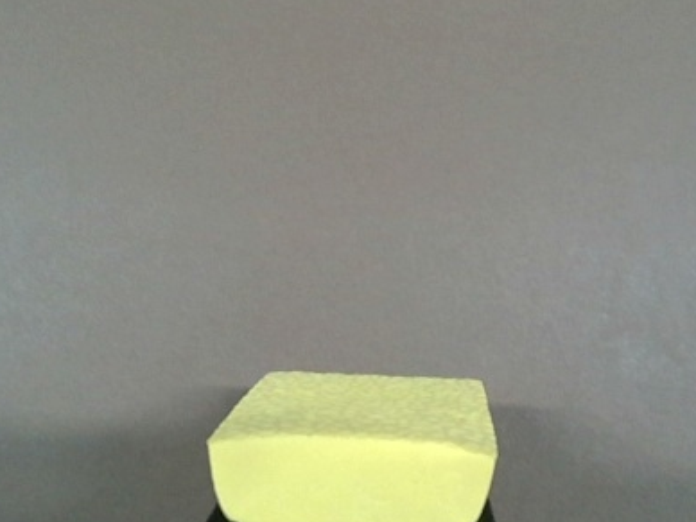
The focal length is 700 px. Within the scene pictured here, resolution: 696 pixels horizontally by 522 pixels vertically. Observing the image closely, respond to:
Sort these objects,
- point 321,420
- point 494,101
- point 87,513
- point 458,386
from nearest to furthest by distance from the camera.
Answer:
point 321,420
point 458,386
point 87,513
point 494,101

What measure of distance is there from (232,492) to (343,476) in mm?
23

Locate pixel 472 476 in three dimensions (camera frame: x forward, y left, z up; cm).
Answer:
(13.5, -2.5, -4.3)

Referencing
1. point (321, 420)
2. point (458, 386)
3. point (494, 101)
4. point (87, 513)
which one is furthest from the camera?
point (494, 101)

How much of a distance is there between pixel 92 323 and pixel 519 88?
17.4 cm

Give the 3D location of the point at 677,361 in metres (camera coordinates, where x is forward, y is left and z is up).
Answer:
(0.238, -0.117, -0.036)

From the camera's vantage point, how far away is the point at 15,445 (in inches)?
9.38

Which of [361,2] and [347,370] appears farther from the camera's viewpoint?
[361,2]

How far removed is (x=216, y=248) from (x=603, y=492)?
159 mm

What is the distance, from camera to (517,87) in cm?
25.6

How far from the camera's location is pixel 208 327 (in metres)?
0.243

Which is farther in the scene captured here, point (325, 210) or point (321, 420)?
point (325, 210)

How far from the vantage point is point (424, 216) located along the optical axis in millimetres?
248

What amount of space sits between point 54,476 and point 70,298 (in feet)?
0.197

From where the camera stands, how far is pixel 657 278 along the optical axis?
24.3cm

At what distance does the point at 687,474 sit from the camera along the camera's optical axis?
0.759ft

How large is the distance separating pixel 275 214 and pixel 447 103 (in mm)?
75

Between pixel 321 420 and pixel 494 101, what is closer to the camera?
pixel 321 420

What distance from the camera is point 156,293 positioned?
0.246 meters

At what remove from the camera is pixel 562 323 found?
24.1cm

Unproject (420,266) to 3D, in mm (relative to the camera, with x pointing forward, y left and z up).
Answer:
(245, -26, -2)

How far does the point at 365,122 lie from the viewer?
0.835 feet
